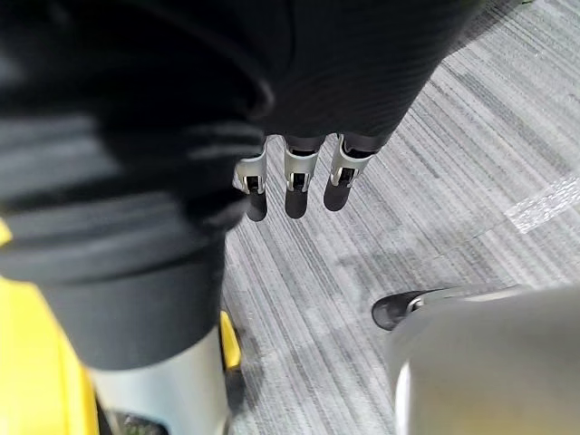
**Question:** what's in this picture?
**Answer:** A robot hand with dark-tipped silver fingers over grey streaked flooring, with a blurry black and silver part and something bright yellow on the left.

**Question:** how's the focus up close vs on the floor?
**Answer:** Near parts blurry, floor fairly sharp.

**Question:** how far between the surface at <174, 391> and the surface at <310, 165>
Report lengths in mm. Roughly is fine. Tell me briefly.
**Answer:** Around 110 mm, point to point.

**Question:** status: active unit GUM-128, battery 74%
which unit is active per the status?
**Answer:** The active unit is GUM-128.

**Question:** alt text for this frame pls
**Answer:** Wrist camera view of black and silver robot fingers above a grey striped carpet.

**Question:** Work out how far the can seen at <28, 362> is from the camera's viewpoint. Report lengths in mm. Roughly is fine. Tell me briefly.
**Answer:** 231 mm, roughly.

